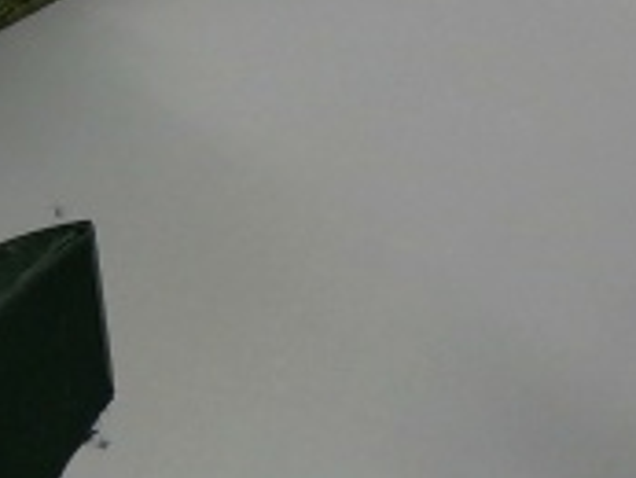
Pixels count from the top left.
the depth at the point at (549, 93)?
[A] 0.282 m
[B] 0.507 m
A

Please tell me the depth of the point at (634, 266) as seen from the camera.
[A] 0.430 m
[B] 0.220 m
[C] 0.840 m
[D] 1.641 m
B

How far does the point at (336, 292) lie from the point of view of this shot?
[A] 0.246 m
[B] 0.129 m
A

